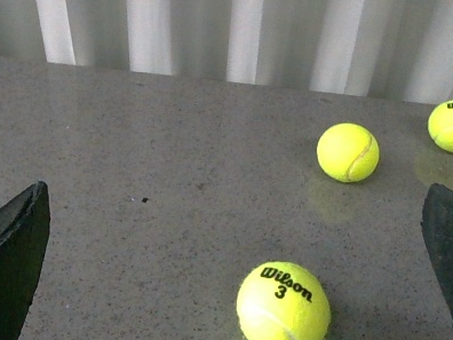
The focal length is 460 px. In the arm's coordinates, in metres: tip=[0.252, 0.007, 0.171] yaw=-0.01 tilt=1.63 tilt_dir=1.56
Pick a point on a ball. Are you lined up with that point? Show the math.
Ball: pixel (284, 310)
Spot straight below the gripper: below the image
Offset right in the image ~ 0.063 m
Offset up in the image ~ 0.143 m
Image right, in the arm's axes = (cos(yaw), sin(yaw)) = (cos(-0.01), sin(-0.01)) = (1.000, -0.010)
Image up, in the arm's axes = (-sin(yaw), cos(yaw)) = (0.010, 1.000)
Move = offset right * image right + offset up * image up = 0.063 * (1.000, -0.010) + 0.143 * (0.010, 1.000) = (0.064, 0.142) m
Target = tip + move = (0.252, 0.007) + (0.064, 0.142) = (0.316, 0.149) m
Distance to move = sqrt(0.064**2 + 0.142**2) = 0.156 m
Lined up (within 0.02 m)? 0.156 >= 0.02, so no
